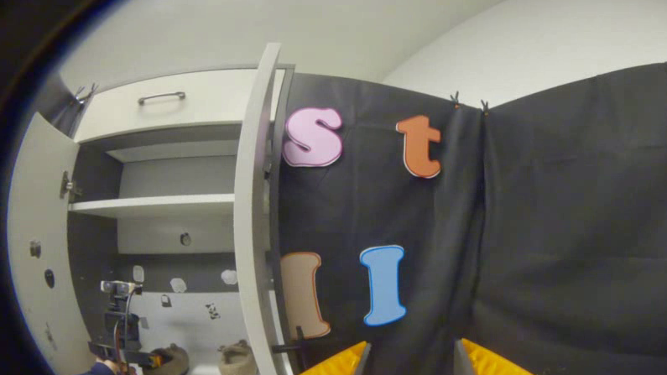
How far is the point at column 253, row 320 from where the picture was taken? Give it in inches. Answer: The depth is 7.8 inches.
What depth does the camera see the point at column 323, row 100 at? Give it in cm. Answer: Approximately 91.3 centimeters.
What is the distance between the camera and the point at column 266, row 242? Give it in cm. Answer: It's about 42.4 centimeters away.
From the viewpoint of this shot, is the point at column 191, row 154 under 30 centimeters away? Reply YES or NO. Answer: NO
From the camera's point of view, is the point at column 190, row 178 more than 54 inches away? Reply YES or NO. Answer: NO
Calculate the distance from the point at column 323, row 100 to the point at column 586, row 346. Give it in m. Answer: Somewhere around 1.241 meters.
